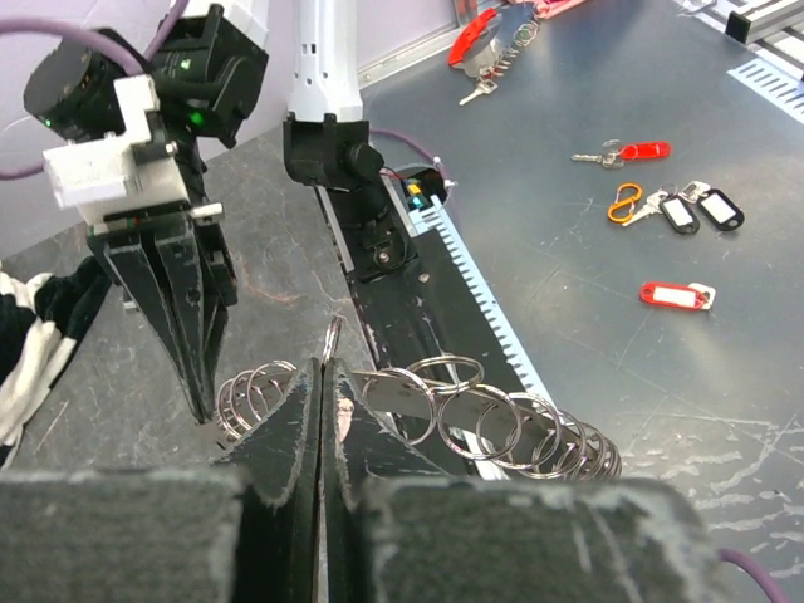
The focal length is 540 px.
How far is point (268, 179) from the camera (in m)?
0.765
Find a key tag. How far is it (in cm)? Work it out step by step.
Location: (722, 212)
Edges: (703, 193), (738, 228)
Apparent span = sqrt((738 - 703)^2 + (228 - 193)^2) = 49 px
True span: about 4.3 cm
Depth = focal length * true span / apparent span = 540 * 4.3 / 49 = 47.4 cm
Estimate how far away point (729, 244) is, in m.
0.475
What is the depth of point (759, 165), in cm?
50.8
